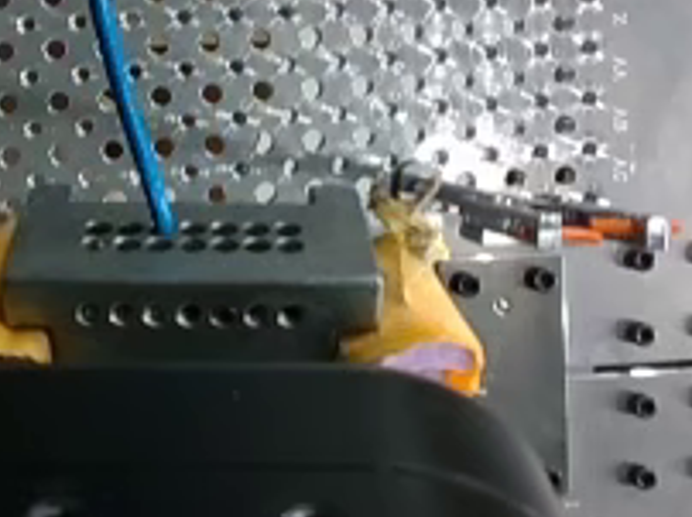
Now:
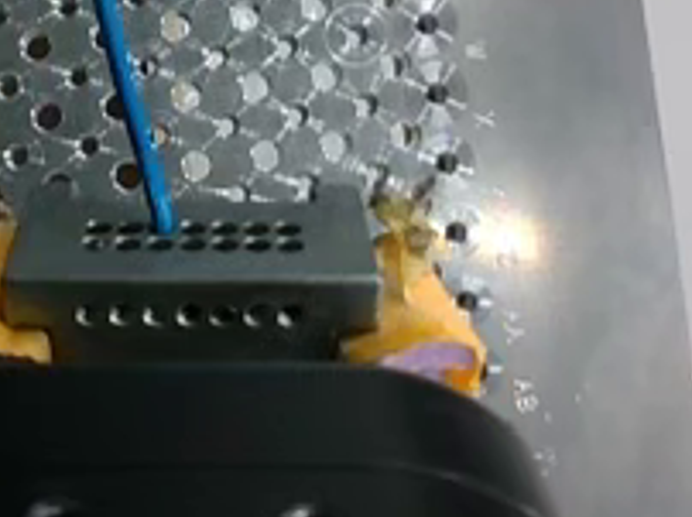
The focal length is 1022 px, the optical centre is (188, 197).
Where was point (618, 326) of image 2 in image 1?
[691, 78]
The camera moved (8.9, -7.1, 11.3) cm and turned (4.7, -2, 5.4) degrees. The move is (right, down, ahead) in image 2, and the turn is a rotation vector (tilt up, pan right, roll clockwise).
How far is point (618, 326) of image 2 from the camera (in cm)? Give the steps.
Match in image 1: (691, 78)
Lens distortion: small
Without the rotation = (691, 78) rotated by (-4.7, 2, -5.4) degrees = (722, 112)
Disparity in y = 112 - 326 = -214 px
Pixels from centre = 112 - 197 = -85 px
Depth = (focal length * move down - pixels from centre * move ahead) / disparity = (1022 * (-7.1) - (-85) * 11.3) / (-214) = (-7256.2 - (-960.5)) / (-214) = -6295.7 / (-214) = 29.4 cm
